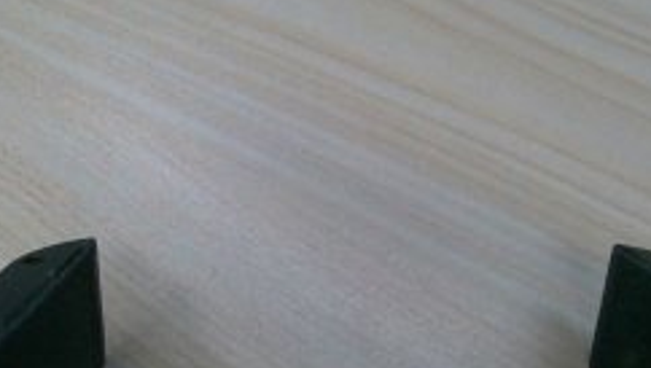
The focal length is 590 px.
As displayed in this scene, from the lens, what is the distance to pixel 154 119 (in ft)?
0.41

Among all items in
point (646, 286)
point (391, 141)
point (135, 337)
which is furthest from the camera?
point (391, 141)

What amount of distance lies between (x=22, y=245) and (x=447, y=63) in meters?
0.10

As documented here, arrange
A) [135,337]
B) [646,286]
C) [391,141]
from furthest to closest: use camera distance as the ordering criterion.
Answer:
[391,141] > [135,337] > [646,286]

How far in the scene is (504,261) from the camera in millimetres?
113

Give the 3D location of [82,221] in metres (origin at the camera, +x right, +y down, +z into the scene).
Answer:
(-0.048, 0.007, 0.112)

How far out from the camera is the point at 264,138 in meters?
0.12

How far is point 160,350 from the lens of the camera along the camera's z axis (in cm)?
10.0

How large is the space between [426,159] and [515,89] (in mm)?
29

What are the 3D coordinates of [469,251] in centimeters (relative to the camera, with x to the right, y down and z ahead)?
(2.7, 1.3, 11.4)

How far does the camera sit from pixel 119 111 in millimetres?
127

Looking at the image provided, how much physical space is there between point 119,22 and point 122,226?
5.6 centimetres

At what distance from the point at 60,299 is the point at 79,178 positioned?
0.171ft

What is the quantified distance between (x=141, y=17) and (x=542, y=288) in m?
0.11

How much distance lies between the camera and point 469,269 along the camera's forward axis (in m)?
0.11

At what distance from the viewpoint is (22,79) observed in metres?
0.13

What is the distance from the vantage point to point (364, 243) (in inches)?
4.46

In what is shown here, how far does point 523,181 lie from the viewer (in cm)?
12.3

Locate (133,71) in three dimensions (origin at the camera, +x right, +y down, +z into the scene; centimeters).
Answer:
(-4.4, -2.6, 13.3)

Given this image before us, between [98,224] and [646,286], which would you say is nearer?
[646,286]

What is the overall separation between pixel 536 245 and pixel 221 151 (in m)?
0.07

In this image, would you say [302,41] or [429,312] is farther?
[302,41]

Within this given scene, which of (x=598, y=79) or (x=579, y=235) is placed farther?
(x=598, y=79)
